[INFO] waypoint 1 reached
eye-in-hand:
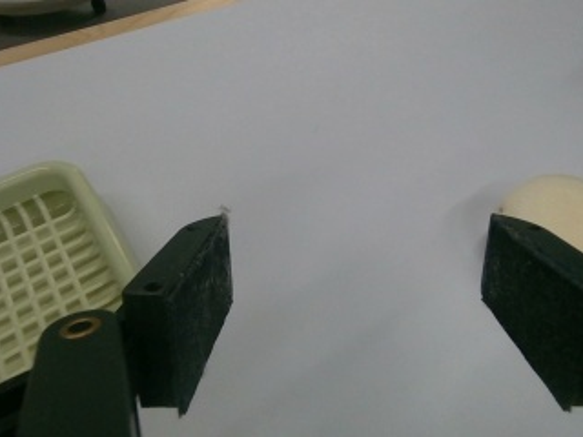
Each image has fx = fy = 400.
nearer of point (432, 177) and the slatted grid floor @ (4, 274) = slatted grid floor @ (4, 274)
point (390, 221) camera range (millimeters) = 216
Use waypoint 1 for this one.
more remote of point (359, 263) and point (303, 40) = point (303, 40)
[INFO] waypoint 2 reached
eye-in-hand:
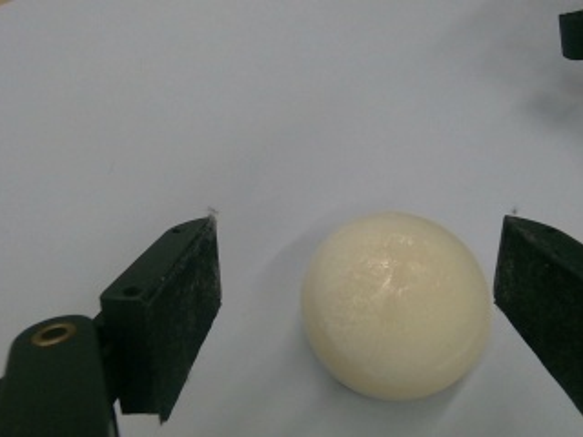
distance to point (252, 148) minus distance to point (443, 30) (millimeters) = -47
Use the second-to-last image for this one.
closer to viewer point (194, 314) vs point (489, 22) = point (194, 314)
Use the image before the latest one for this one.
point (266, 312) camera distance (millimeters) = 186
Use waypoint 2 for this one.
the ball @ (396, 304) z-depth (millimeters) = 126
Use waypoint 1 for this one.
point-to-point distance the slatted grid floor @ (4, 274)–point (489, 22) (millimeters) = 408
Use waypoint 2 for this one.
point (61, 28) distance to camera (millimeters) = 283
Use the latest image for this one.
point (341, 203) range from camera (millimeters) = 190
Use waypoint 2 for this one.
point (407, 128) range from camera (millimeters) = 214
